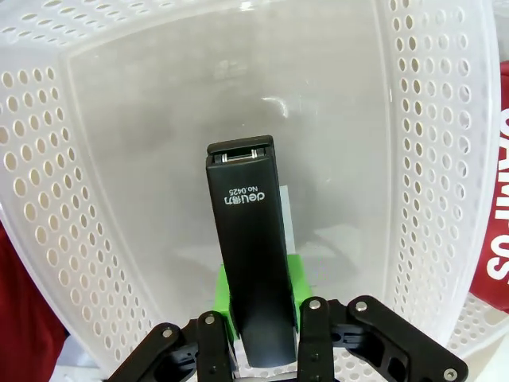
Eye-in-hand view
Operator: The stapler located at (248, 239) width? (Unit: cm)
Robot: About 2.7 cm across.
